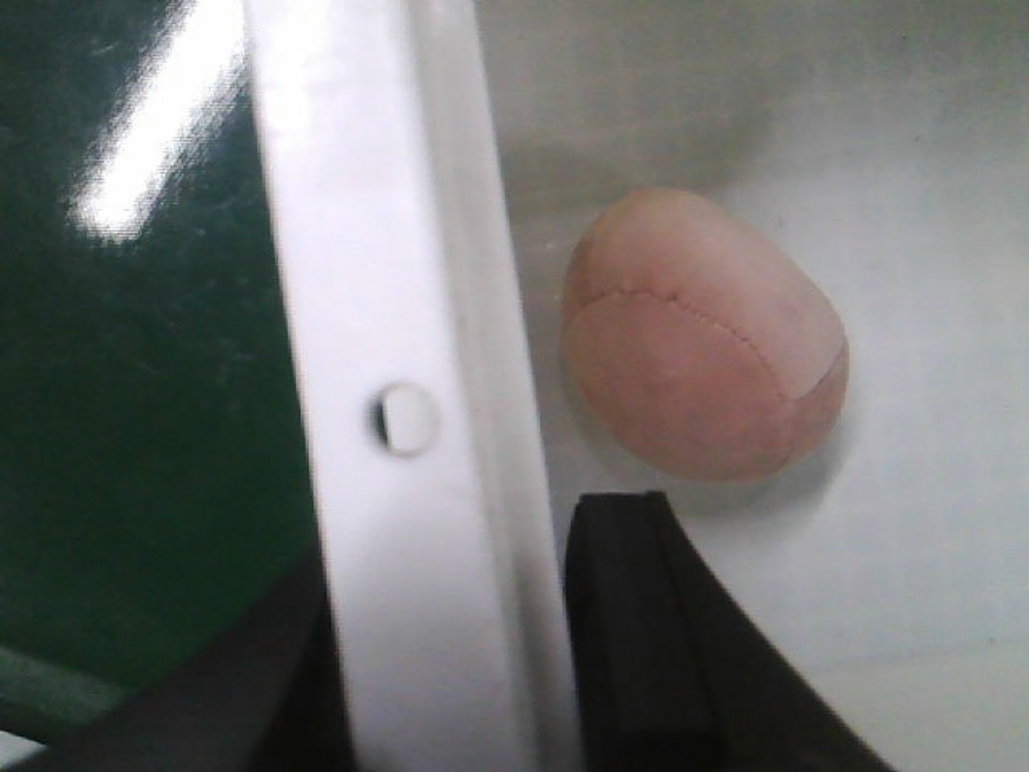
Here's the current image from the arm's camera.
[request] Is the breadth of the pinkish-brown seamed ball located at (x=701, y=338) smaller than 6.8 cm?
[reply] No
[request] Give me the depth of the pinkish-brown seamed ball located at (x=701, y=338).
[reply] 21 cm
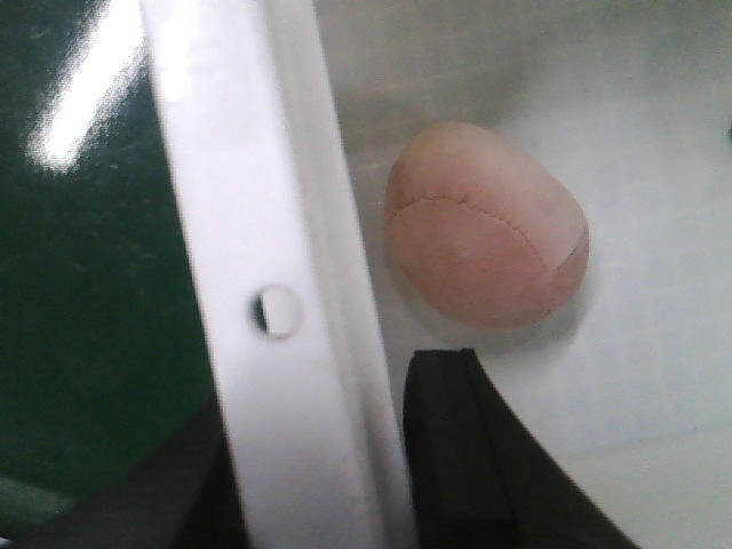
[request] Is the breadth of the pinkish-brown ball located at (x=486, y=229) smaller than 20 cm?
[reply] Yes
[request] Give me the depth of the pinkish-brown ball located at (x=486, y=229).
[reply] 20 cm
